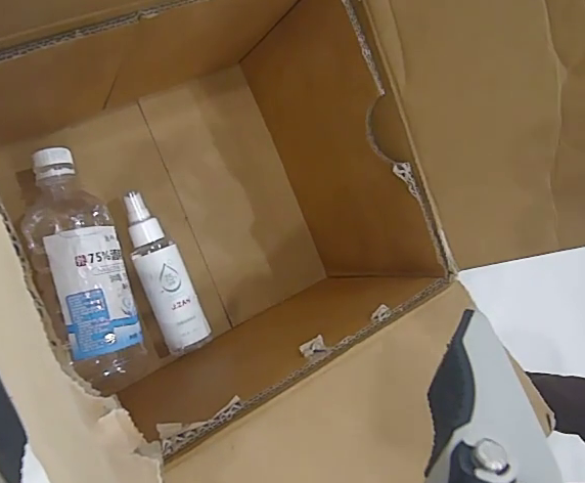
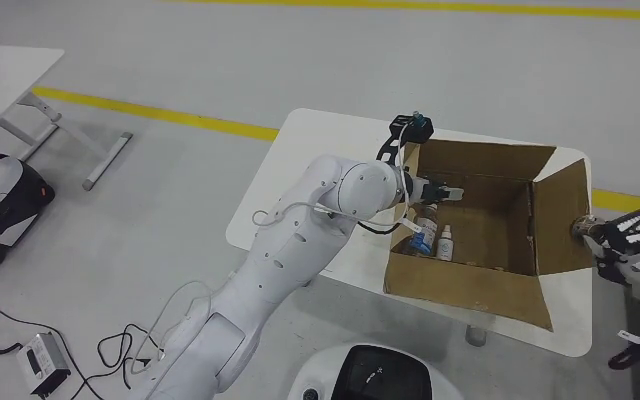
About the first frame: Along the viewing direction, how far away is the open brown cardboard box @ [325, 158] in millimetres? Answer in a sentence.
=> From where the picture was taken, the open brown cardboard box @ [325, 158] is about 441 mm away.
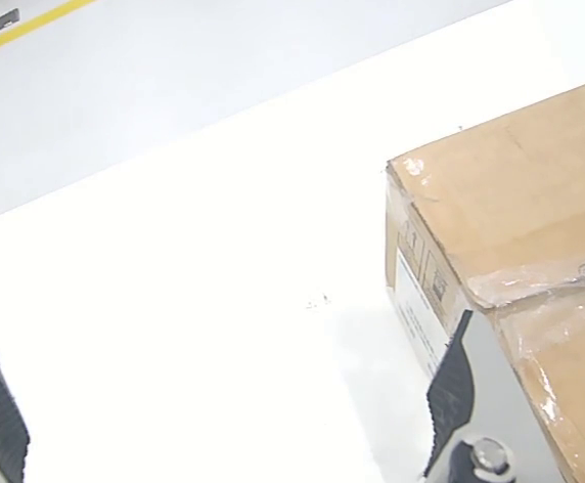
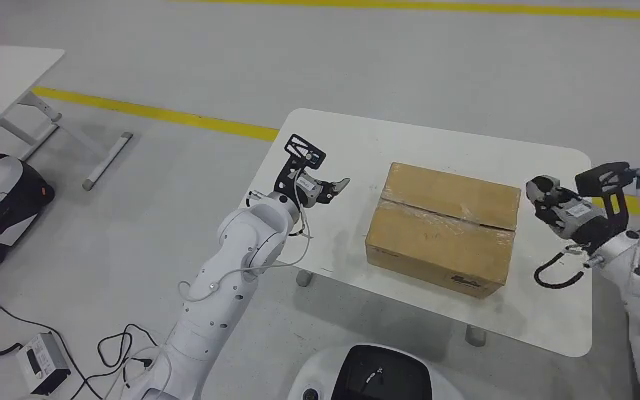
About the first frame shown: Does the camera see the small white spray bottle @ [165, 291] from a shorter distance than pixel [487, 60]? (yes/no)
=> No
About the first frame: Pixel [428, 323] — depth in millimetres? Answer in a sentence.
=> Seen from the camera, pixel [428, 323] lies at a depth of 350 mm.
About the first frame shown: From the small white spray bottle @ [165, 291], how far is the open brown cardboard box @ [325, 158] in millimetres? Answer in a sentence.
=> The small white spray bottle @ [165, 291] and the open brown cardboard box @ [325, 158] sit about 179 mm from each other.
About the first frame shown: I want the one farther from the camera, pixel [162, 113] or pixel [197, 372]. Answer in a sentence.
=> In terms of distance to the camera, between pixel [162, 113] and pixel [197, 372] the larger belongs to pixel [162, 113].
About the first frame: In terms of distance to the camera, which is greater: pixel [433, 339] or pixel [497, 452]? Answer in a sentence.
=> As for pixel [433, 339] and pixel [497, 452], the farther away is pixel [433, 339].
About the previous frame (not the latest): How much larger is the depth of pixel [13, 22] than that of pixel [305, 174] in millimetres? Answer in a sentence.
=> Subtracting the depth of pixel [305, 174] from that of pixel [13, 22] gives 1555 mm.
